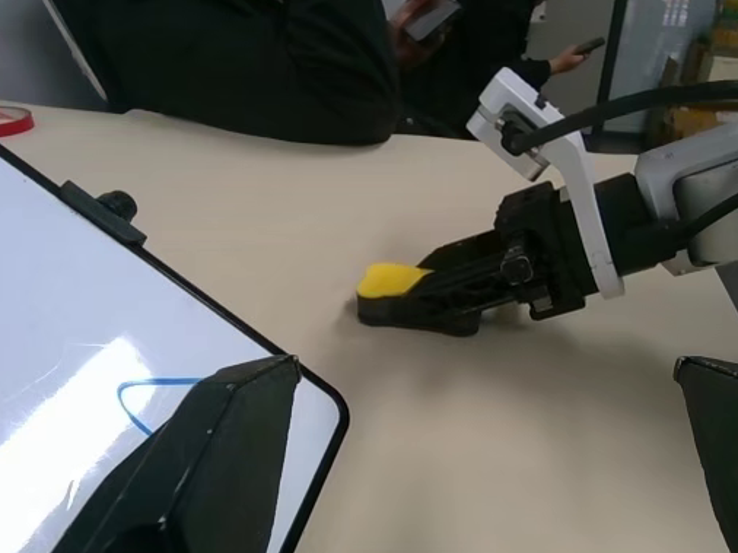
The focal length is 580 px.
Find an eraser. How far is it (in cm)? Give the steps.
Location: (393, 280)
Opposite edges: (416, 328), (423, 269)
Size in the image = √((423 − 416)² + (328 − 269)²) = 59 px
True size ≈ 3.5 cm
Distance from the camera = focal length × true size ÷ size in the image = 580 × 3.5 ÷ 59 = 34.4 cm
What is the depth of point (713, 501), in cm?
9.2
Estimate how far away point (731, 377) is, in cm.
8.6
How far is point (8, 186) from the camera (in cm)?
18.8
